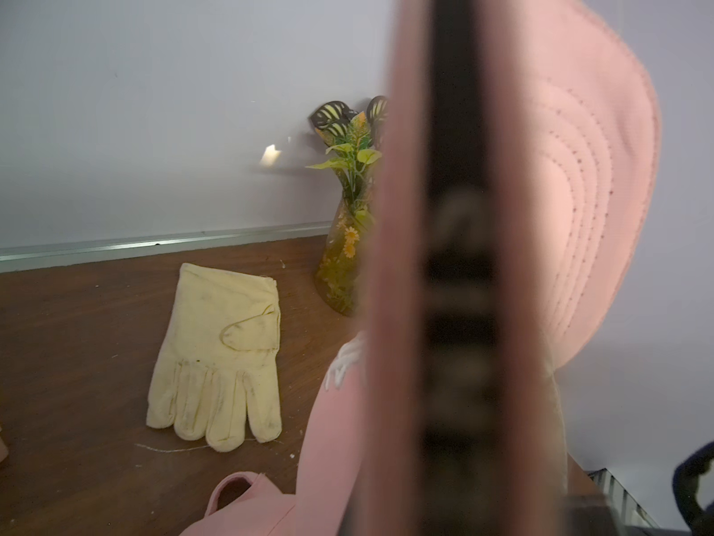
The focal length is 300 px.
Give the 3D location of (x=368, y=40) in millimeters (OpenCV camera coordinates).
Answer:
(20, -302, 457)

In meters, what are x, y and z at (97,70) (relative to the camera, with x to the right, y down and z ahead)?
(-0.248, -0.177, 0.329)

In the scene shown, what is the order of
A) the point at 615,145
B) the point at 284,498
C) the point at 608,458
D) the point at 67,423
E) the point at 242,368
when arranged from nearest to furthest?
the point at 615,145 < the point at 284,498 < the point at 67,423 < the point at 242,368 < the point at 608,458

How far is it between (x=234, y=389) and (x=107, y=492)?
0.127 metres

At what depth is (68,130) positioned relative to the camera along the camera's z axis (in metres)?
0.347

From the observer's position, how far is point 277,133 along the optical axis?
1.564 feet

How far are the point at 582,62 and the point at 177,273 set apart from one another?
19.15 inches

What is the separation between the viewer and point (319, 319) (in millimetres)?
499

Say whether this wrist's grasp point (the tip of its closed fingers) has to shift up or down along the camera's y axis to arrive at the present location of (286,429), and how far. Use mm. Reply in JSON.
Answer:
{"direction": "down", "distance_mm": 126}

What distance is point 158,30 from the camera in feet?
1.092

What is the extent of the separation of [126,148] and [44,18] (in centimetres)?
11.6

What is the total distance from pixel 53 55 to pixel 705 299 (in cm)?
80.7

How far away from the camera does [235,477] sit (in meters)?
0.300

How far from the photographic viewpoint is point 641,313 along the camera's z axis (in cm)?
44.4

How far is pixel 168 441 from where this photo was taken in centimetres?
30.9

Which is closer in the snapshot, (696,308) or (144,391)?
(144,391)

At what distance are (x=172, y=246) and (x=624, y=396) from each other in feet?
2.544

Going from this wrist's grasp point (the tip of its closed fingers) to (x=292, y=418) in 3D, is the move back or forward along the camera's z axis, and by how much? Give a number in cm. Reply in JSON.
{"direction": "forward", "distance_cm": 28.2}

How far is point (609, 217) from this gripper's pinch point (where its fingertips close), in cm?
11.1

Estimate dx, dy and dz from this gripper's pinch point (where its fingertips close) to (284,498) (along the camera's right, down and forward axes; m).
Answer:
(-0.071, 0.130, 0.164)

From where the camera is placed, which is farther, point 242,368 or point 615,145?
point 242,368

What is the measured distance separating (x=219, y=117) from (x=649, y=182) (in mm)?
449

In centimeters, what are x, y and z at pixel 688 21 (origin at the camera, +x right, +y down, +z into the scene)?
(43.3, -30.1, 38.2)

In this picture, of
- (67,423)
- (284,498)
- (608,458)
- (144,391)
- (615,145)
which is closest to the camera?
(615,145)

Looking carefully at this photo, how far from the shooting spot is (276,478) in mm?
321

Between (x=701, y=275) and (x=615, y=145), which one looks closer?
(x=615, y=145)

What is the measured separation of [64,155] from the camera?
0.359 m
